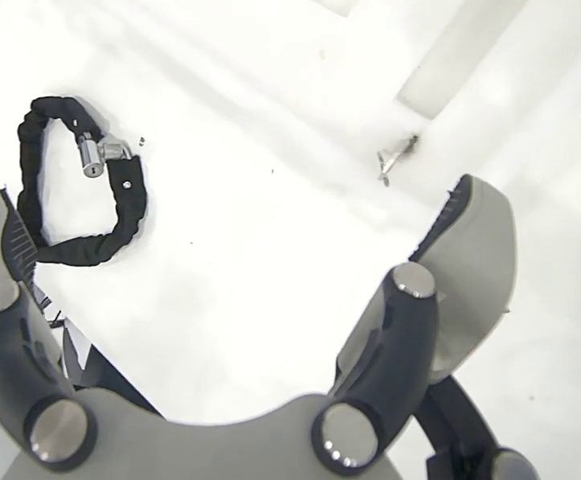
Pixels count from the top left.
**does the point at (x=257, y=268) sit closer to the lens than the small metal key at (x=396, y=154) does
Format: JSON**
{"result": false}

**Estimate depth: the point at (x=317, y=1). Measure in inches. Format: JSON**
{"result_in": 8.3}

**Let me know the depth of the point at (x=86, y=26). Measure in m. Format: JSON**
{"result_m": 0.313}

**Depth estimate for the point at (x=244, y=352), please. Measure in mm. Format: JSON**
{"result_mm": 379}

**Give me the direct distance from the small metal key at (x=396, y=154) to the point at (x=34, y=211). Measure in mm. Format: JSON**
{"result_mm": 427}

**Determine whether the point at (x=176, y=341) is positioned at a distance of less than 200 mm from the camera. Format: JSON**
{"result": false}

